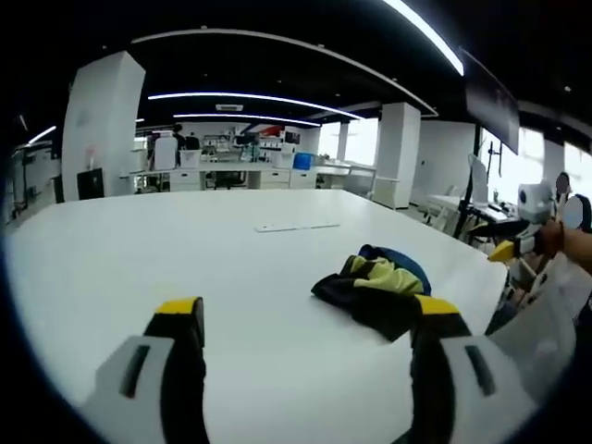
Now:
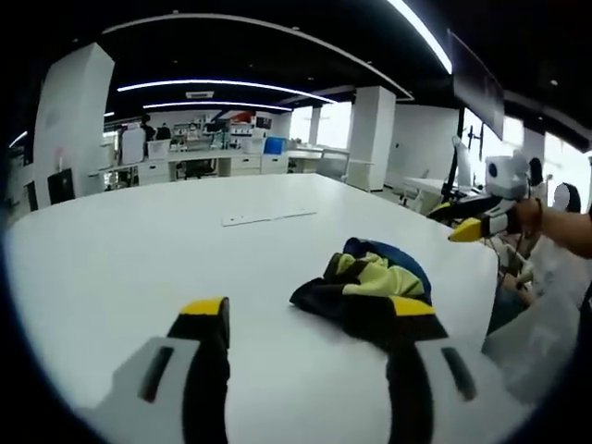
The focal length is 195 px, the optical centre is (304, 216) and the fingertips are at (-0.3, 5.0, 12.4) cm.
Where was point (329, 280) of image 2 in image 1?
[345, 276]
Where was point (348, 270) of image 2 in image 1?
[360, 269]
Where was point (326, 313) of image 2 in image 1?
[339, 301]
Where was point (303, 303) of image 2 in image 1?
[323, 293]
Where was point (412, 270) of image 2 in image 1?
[414, 272]
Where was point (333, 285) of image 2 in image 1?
[346, 279]
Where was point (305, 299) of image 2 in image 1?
[325, 289]
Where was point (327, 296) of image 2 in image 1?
[342, 288]
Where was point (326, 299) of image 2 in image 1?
[340, 290]
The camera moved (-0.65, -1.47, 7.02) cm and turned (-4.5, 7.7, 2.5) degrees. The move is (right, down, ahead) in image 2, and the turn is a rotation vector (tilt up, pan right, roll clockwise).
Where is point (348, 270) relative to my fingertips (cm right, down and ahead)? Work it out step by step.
In image 1: (360, 269)
Lens distortion: small
With the camera's turn undone = (360, 269) rotated by (4.5, -7.7, -2.5) degrees = (334, 250)
Shift in y = 250 - 270 = -20 px
Pixels from centre = 250 - 216 = 34 px
Depth = (focal length * move down - pixels from centre * move ahead) / shift = (195 * (-1.47) - 34 * 7.02) / (-20) = (-286.65 - 238.68) / (-20) = -525.33 / (-20) = 26.3 cm
Right of the camera: about 6.1 cm
Down from the camera: about 7.6 cm
Offset = (right, down, depth) - fingertips = (6.1, 7.6, 26.3) - (-0.3, 5.0, 12.4) = (6.4, 2.6, 13.9) cm
Between the fingers? no
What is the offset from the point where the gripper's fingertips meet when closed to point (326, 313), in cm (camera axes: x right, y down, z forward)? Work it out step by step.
In image 1: (339, 301)
Lens distortion: small
With the camera's turn undone = (339, 301) rotated by (4.5, -7.7, -2.5) degrees = (315, 281)
Shift in y = 281 - 313 = -32 px
Pixels from centre = 281 - 216 = 65 px
Depth = (focal length * move down - pixels from centre * move ahead) / shift = (195 * (-1.47) - 65 * 7.02) / (-32) = (-286.65 - 456.3) / (-32) = -742.95 / (-32) = 23.2 cm
Right of the camera: about 2.8 cm
Down from the camera: about 12.6 cm
Offset = (right, down, depth) - fingertips = (2.8, 12.6, 23.2) - (-0.3, 5.0, 12.4) = (3.1, 7.6, 10.8) cm
Between the fingers? no
